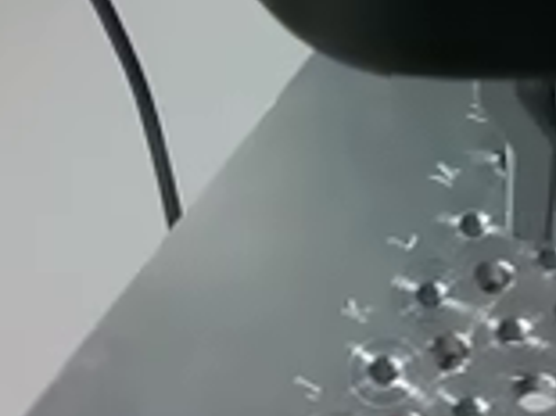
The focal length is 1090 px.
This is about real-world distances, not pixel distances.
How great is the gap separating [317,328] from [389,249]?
0.02 meters

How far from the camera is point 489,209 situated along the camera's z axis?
245mm

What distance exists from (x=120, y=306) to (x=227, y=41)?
0.362 feet

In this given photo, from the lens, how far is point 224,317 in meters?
0.24

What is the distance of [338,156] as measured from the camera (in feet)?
0.86

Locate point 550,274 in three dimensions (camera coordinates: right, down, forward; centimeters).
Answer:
(5.9, 1.5, 23.3)

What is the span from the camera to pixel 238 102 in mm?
318

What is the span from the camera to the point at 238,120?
1.031 ft

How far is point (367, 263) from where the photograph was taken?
0.24 metres

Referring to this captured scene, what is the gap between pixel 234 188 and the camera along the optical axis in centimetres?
26.3

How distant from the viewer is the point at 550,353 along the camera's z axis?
0.22 meters

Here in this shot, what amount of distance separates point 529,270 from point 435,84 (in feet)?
0.19

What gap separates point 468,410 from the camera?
0.726ft

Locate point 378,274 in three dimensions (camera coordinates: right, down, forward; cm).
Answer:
(2.2, 1.5, 24.2)

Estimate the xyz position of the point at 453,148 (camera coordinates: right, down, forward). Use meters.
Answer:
(0.041, -0.014, 0.256)
